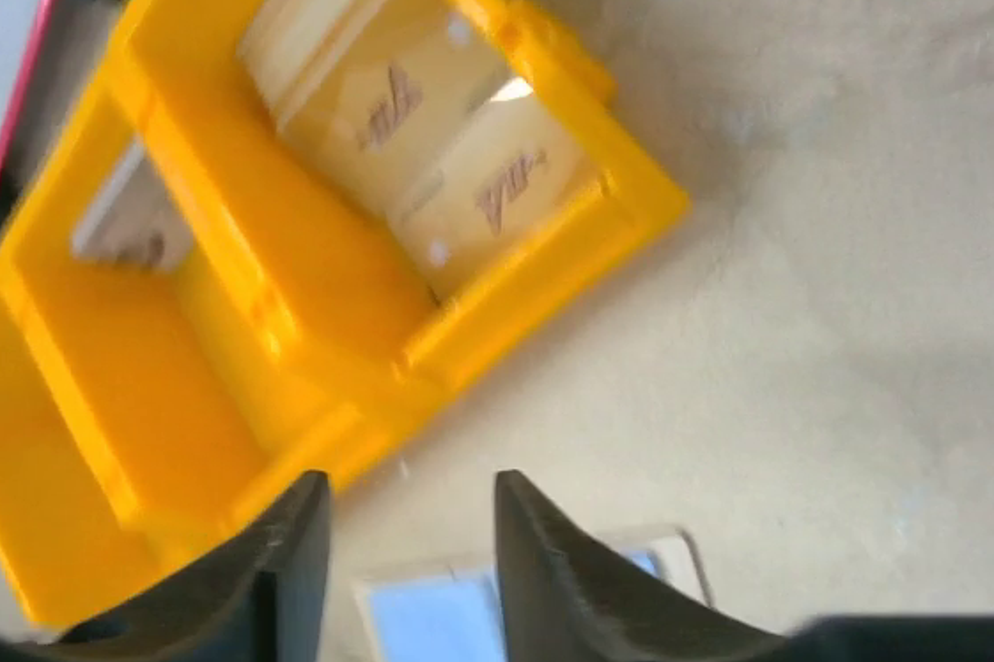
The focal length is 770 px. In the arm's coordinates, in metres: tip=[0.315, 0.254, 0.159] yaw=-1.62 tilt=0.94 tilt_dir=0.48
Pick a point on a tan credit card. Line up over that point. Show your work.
Tan credit card: at (381, 101)
Where the gripper would land: (655, 406)
Gap right in the picture ≈ -0.099 m
Gap up in the picture ≈ 0.112 m
Picture right, in the arm's axes = (cos(yaw), sin(yaw)) = (cos(-1.62), sin(-1.62)) = (-0.049, -0.999)
Picture up, in the arm's axes = (-sin(yaw), cos(yaw)) = (0.999, -0.049)
Move = gap right × picture right + gap up × picture up = -0.099 × (-0.049, -0.999) + 0.112 × (0.999, -0.049) = (0.117, 0.093) m
New position = tip + move = (0.315, 0.254) + (0.117, 0.093) = (0.432, 0.347) m
Length of the move = √(0.117² + 0.093²) = 0.149 m
Already lined up (within 0.02 m)? 0.149 ≥ 0.02, so no
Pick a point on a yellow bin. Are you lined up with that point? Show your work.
Yellow bin: at (142, 395)
Where the gripper would land: (655, 406)
Gap right in the picture ≈ -0.217 m
Gap up in the picture ≈ -0.004 m
Picture right, in the arm's axes = (cos(yaw), sin(yaw)) = (cos(-1.62), sin(-1.62)) = (-0.049, -0.999)
Picture up, in the arm's axes = (-sin(yaw), cos(yaw)) = (0.999, -0.049)
Move = gap right × picture right + gap up × picture up = -0.217 × (-0.049, -0.999) + (-0.004) × (0.999, -0.049) = (0.007, 0.217) m
New position = tip + move = (0.315, 0.254) + (0.007, 0.217) = (0.322, 0.471) m
Length of the move = √(0.007² + 0.217²) = 0.217 m
Lined up (within 0.02 m)? 0.217 ≥ 0.02, so no
